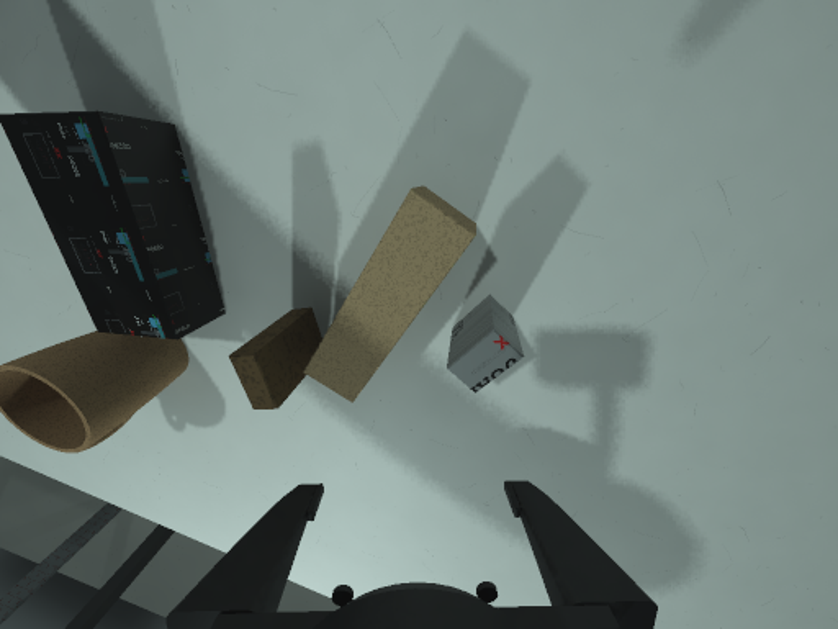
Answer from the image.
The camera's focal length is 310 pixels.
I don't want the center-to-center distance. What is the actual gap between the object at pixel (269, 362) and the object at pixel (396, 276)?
0.6 cm.
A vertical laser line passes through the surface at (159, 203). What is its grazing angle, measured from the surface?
0 degrees.
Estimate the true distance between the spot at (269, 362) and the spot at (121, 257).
11.3 cm.
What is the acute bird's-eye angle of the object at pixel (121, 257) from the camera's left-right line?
90 degrees.
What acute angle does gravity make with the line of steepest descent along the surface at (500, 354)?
90 degrees.
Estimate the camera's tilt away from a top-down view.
26 degrees.
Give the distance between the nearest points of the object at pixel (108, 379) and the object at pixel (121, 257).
0.8 cm.
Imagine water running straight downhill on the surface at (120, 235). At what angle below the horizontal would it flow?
0 degrees.
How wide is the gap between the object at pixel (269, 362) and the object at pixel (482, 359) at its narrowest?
10.4 cm.
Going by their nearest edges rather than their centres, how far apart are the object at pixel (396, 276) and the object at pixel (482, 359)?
3.1 cm.
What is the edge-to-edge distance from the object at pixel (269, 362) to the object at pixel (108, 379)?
11.0 cm.
